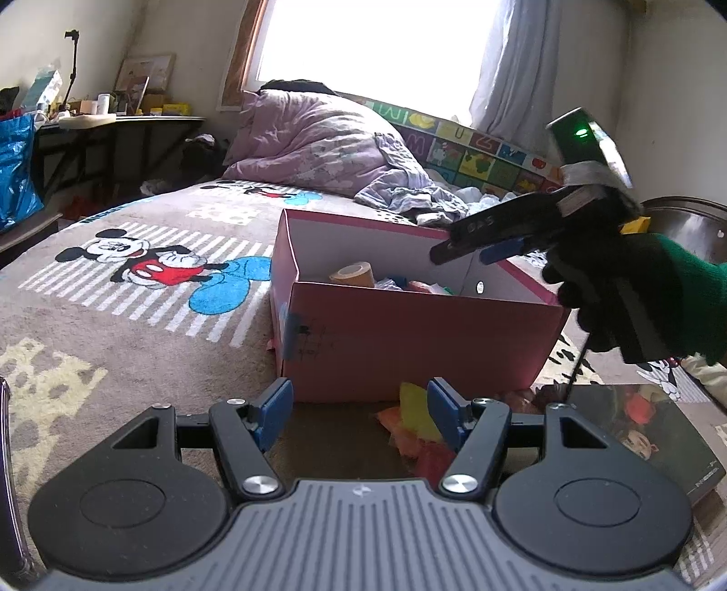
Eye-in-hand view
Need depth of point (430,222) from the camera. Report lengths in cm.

93.8 cm

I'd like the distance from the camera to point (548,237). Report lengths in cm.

21.3 cm

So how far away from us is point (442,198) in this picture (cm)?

108.5 cm

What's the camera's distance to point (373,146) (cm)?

115.5 cm

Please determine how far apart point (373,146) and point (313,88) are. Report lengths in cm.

40.6 cm

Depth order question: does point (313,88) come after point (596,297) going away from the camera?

Yes

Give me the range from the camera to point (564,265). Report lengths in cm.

20.6 cm

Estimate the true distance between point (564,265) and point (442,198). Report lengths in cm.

94.6 cm

